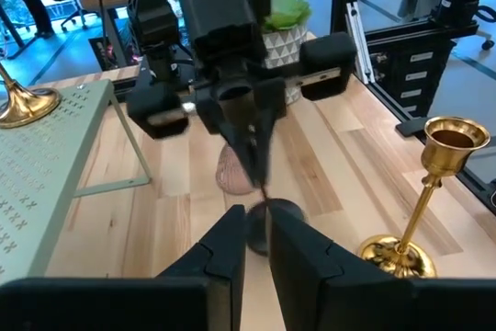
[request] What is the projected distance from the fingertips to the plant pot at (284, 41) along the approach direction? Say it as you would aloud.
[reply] Three hundred eighty-six millimetres.
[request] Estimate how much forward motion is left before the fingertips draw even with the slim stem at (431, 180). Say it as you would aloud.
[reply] Eighty-nine millimetres.
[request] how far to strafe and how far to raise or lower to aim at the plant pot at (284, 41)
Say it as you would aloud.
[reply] Right seventy millimetres, up eighty-three millimetres.
